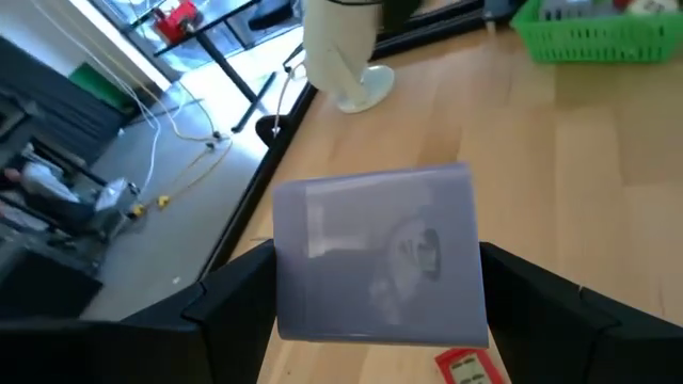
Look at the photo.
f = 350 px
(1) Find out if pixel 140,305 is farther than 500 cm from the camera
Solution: no
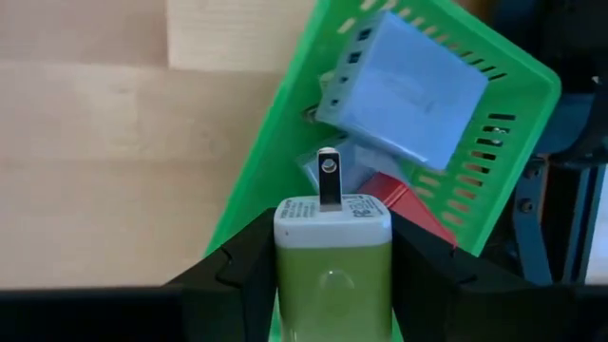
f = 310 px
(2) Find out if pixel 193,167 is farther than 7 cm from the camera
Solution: yes
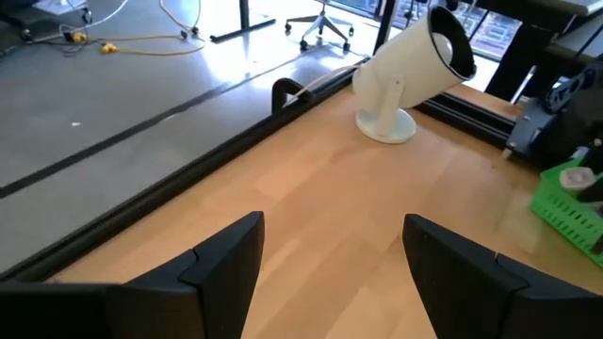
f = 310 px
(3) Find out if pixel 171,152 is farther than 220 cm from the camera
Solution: no
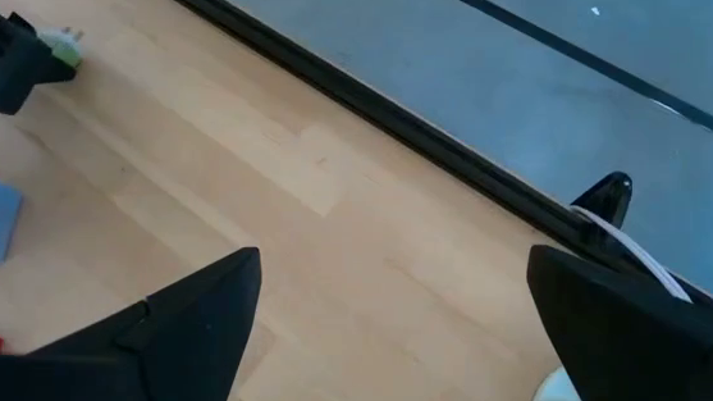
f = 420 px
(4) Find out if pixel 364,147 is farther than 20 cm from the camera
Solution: yes
